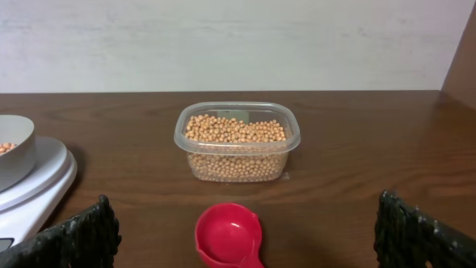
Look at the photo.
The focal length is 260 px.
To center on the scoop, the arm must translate left.
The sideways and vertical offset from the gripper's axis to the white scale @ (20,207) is 23.9 centimetres to the left and 12.0 centimetres down.
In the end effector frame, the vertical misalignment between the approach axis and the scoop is 13.4 centimetres down.
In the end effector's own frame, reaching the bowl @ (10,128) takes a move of 29.5 centimetres to the left, 6.3 centimetres down and 22.7 centimetres forward.
